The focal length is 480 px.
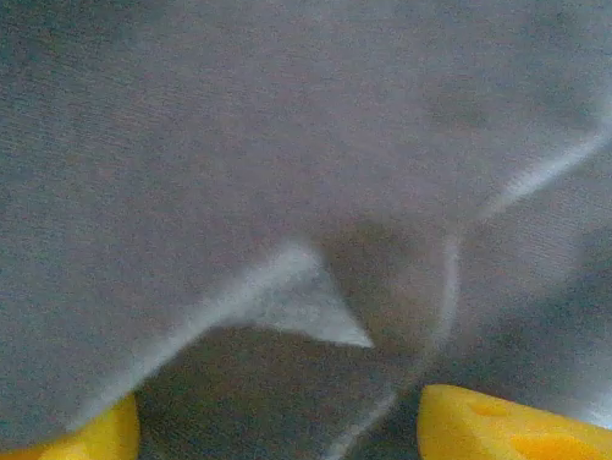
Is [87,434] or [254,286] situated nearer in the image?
[87,434]

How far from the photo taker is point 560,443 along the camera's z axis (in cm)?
7.3

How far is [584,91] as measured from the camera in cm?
9.5

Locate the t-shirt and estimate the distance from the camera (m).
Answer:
(257, 180), 0.087 m

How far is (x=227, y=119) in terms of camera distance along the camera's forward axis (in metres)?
0.084

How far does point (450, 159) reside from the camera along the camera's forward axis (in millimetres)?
95

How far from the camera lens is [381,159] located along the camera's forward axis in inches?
3.63

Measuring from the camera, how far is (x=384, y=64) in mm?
88

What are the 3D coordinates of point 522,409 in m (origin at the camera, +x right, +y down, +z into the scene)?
(0.035, 0.029, 0.080)

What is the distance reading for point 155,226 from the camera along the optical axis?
85 millimetres

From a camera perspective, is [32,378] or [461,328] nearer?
[32,378]

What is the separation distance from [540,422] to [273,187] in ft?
0.189

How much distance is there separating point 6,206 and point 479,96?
88mm

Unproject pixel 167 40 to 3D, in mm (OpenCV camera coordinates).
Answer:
(-23, -31, 78)

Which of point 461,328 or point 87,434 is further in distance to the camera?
point 461,328

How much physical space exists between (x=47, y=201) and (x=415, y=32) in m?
0.072

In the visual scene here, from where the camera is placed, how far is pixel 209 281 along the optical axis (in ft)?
0.287
